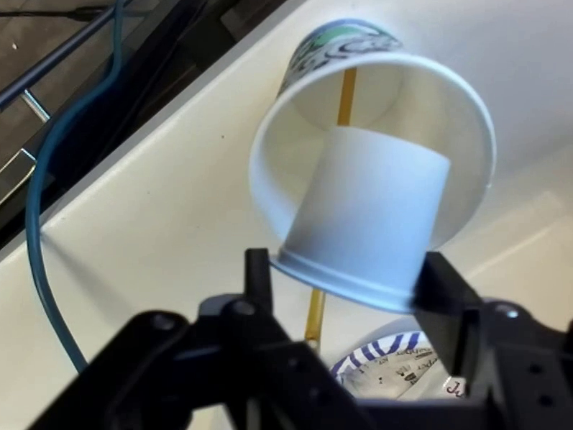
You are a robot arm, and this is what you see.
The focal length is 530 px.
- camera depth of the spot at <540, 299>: 37.8cm
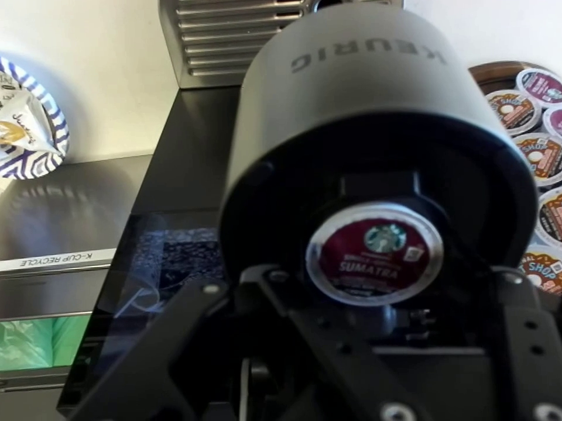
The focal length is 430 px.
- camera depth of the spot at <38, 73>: 43.2cm
